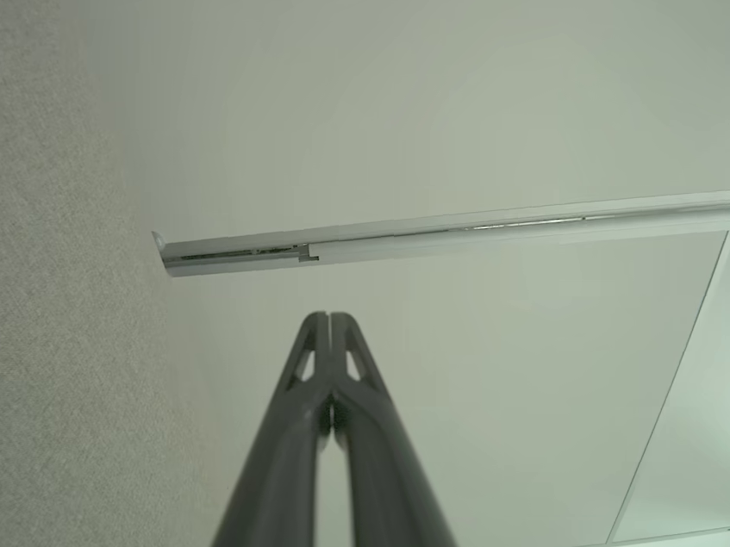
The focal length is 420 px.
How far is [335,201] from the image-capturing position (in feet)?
2.351

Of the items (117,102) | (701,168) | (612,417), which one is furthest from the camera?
(612,417)

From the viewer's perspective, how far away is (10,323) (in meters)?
0.185

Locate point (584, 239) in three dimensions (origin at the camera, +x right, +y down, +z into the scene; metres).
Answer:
(0.395, -0.062, 0.788)

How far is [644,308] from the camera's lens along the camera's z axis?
2.870 ft

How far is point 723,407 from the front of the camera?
39.99 inches

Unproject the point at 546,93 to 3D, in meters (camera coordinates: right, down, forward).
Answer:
(0.279, -0.277, 0.678)

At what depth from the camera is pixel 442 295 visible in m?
0.813

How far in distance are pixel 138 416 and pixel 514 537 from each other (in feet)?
4.059

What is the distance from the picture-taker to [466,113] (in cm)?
67.5

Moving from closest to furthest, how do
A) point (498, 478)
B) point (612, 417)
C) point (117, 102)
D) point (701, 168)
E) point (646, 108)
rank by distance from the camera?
point (117, 102)
point (646, 108)
point (701, 168)
point (612, 417)
point (498, 478)

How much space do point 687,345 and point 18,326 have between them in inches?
44.56

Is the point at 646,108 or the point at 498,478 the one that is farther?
the point at 498,478

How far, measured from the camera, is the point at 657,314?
34.44 inches

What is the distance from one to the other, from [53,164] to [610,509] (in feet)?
4.719

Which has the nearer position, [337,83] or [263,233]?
[337,83]

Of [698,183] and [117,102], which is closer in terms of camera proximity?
[117,102]

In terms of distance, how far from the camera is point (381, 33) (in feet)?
1.996

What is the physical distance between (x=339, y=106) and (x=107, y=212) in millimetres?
432

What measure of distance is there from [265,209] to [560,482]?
1.006 m

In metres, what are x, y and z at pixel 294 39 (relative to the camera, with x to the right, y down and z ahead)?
(-0.099, -0.327, 0.599)

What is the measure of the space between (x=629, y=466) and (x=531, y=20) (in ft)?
3.446

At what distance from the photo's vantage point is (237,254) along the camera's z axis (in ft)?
2.442
